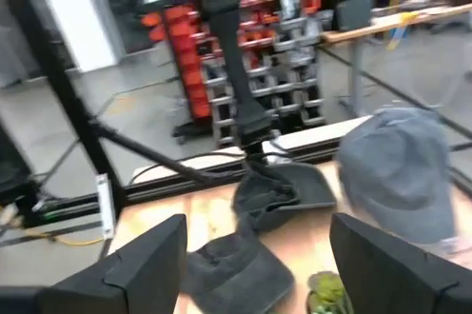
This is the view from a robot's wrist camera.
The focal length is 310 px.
How far ahead, along the approach direction, is the hat at x=393, y=151 from the gripper fingers?
Options: 32.5 cm | 14.2 cm | 9.4 cm | 21.5 cm
32.5 cm
In the left-right direction, how far is the hat at x=393, y=151 from the fingers?
Options: left 22.8 cm | right 22.8 cm
right 22.8 cm
